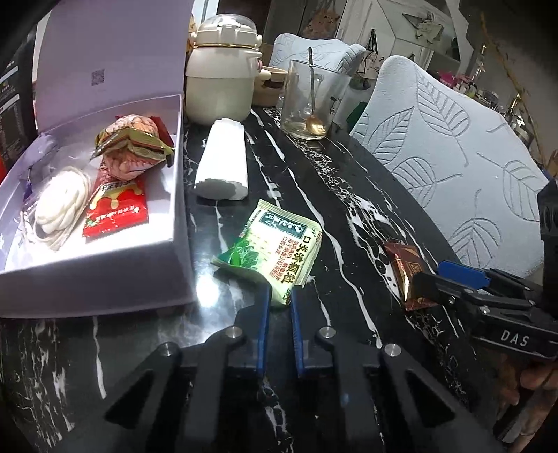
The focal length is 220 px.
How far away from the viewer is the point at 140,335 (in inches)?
3.70

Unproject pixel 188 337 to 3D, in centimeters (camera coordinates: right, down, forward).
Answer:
(-4.9, 5.7, 10.1)

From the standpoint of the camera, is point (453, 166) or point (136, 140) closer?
point (136, 140)

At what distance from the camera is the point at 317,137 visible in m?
0.28

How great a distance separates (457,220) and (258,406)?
32.9 centimetres

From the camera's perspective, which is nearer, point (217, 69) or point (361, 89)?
point (217, 69)

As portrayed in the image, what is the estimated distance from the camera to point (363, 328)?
4.89 inches

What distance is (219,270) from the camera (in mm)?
132

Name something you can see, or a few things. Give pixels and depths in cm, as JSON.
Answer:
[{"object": "green packet", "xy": [271, 249], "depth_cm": 13.5}, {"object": "bench", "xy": [348, 195], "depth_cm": 21.3}, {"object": "purple box", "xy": [104, 272], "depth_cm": 6.9}]

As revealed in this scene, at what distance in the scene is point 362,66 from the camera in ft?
4.24

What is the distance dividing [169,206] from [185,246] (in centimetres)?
6.4

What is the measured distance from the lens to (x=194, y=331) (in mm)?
104

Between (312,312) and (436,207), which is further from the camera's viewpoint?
(436,207)

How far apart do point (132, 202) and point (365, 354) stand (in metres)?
0.18

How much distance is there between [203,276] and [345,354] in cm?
9.6

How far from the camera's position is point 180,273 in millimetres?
90

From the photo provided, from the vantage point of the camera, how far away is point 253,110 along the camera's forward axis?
32.6 cm

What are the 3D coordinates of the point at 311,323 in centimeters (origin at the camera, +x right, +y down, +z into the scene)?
(1.4, 3.7, 8.5)
